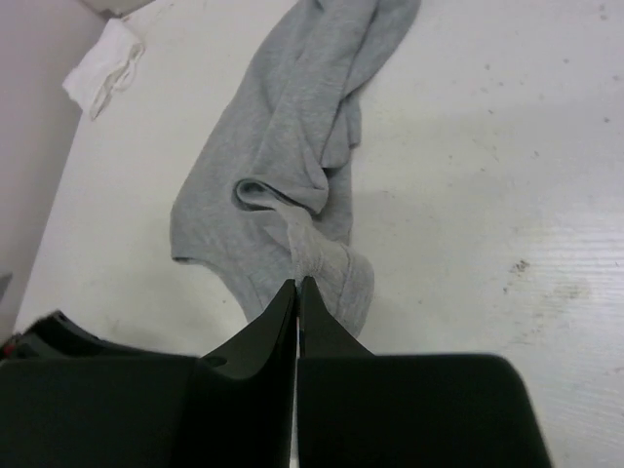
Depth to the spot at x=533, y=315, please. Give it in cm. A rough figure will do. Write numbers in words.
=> twenty-four centimetres
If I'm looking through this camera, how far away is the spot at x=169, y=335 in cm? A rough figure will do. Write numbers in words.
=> forty-one centimetres
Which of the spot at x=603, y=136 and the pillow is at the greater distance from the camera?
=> no pillow visible
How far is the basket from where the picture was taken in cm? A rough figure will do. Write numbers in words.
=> not in the image
